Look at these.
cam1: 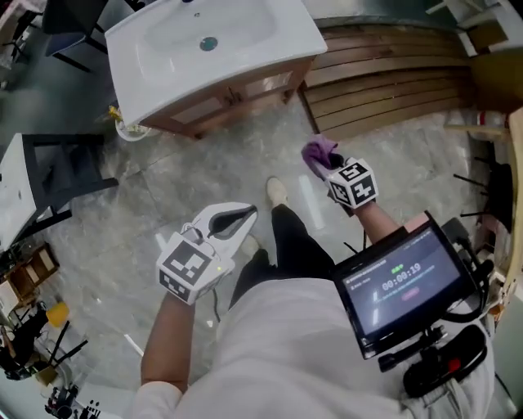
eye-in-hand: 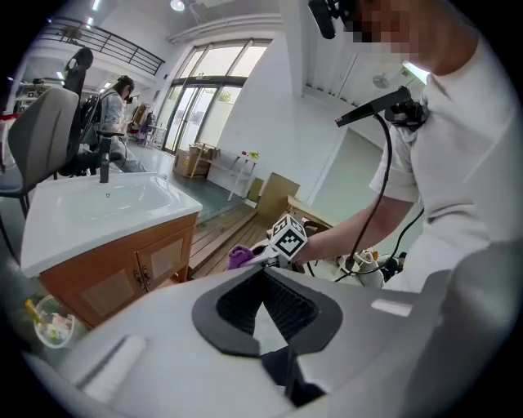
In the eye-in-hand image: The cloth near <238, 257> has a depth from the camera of 0.32 m.
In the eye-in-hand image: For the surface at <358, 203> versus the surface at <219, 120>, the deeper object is the surface at <219, 120>.
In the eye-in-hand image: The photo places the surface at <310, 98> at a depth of 1.98 m.
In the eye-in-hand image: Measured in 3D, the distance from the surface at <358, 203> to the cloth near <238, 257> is 2.96 m.
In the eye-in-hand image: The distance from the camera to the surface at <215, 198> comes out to 1.96 m.
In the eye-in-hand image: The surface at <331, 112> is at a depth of 1.94 m.
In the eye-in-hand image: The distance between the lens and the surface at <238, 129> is 2.47 m.
